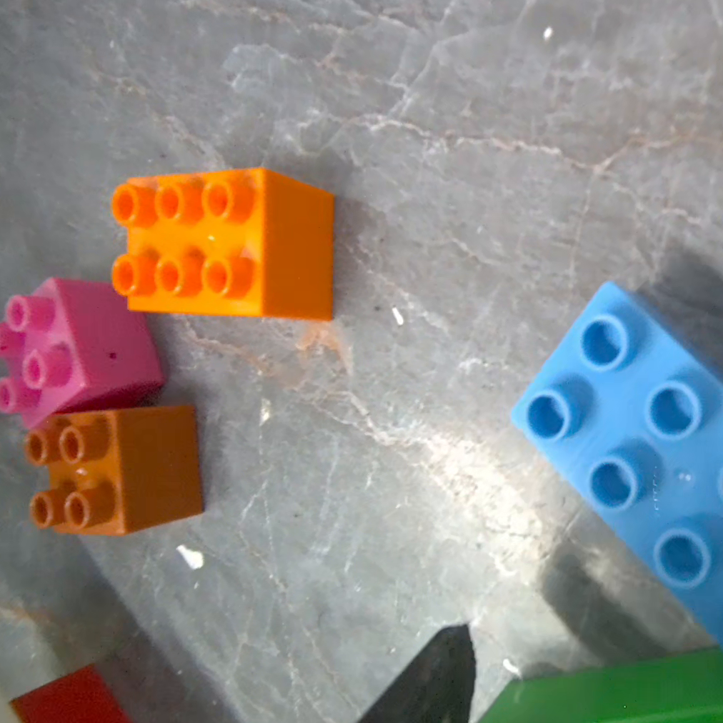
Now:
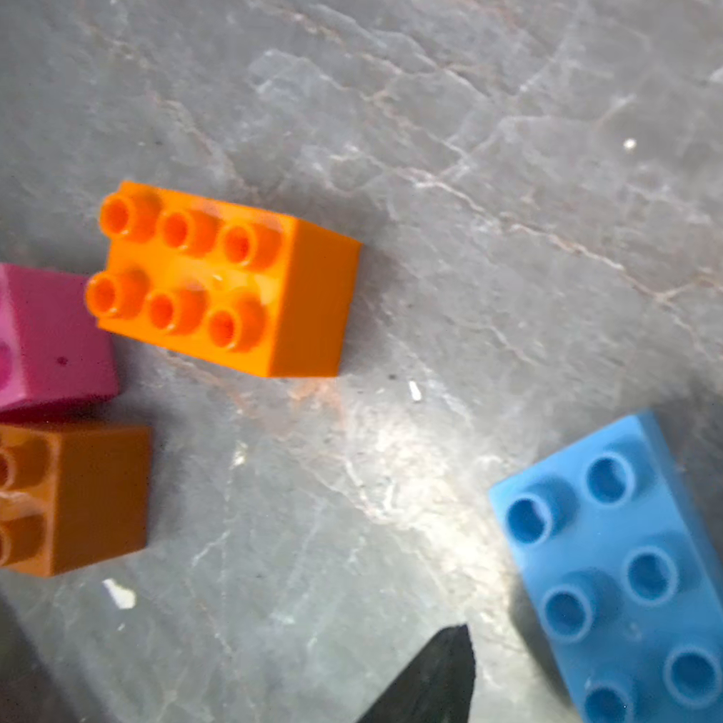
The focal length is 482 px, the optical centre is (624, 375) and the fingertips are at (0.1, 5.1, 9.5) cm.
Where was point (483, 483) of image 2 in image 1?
[468, 386]
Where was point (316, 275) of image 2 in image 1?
[293, 220]
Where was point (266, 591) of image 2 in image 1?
[304, 528]
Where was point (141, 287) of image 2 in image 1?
[153, 262]
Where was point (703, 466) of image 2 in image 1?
[666, 318]
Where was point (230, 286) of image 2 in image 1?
[221, 242]
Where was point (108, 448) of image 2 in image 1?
[159, 423]
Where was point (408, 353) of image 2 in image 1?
[387, 283]
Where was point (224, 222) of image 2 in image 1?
[205, 183]
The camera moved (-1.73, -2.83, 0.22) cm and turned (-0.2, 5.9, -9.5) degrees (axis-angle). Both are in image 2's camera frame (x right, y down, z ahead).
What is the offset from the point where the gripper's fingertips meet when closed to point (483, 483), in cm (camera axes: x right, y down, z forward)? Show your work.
Same point in image 1: (468, 386)
Lens distortion: small
Without the rotation = (468, 386) rotated by (0.2, -5.9, 9.5) degrees = (412, 354)
Disparity in y = 354 - 483 = -129 px
Pixels from centre = 354 - 375 = -21 px
Depth = (focal length * move down - pixels from centre * move ahead) / disparity = (482 * (-2.83) - (-21) * 0.22) / (-129) = (-1364.06 - (-4.62)) / (-129) = -1359.44 / (-129) = 10.5 cm
Right of the camera ≈ -3.1 cm
Down from the camera ≈ 2.2 cm
Offset = (right, down, depth) - fingertips = (-3.1, 2.2, 10.5) - (0.1, 5.1, 9.5) = (-3.2, -2.9, 1.0) cm
Between the fingers? no
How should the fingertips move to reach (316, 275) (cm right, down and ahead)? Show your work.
Same point in image 1: (293, 220)
Lens distortion: small
Without the rotation = (293, 220) rotated by (0.2, -5.9, 9.5) degrees = (248, 145)
Disparity in y = 145 - 275 = -130 px
Pixels from centre = 145 - 375 = -230 px
Depth = (focal length * move down - pixels from centre * move ahead) / disparity = (482 * (-2.83) - (-230) * 0.22) / (-130) = (-1364.06 - (-50.6)) / (-130) = -1313.46 / (-130) = 10.1 cm
Right of the camera = (x - centre x) * depth / focal length = (316 - 624) * 10.1 / 482 = -6.5 cm
Down from the camera = (y - centre y) * depth / focal length = (275 - 375) * 10.1 / 482 = -2.1 cm
Offset = (right, down, depth) - fingertips = (-6.5, -2.1, 10.1) - (0.1, 5.1, 9.5) = (-6.6, -7.2, 0.6) cm
Between the fingers? no
